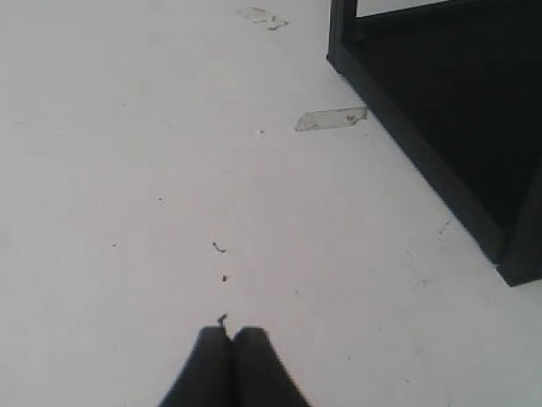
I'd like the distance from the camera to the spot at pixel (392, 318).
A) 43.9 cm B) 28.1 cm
B
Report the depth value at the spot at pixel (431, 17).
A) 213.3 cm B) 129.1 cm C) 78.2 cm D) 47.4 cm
D
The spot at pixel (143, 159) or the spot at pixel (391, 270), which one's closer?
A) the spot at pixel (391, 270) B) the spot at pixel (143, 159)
A
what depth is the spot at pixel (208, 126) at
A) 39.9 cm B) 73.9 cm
A
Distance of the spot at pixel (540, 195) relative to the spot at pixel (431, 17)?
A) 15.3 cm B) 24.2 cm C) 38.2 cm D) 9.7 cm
B
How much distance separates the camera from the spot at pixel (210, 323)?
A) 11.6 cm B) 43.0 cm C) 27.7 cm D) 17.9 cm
C
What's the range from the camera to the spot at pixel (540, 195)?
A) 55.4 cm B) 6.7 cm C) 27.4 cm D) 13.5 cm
C
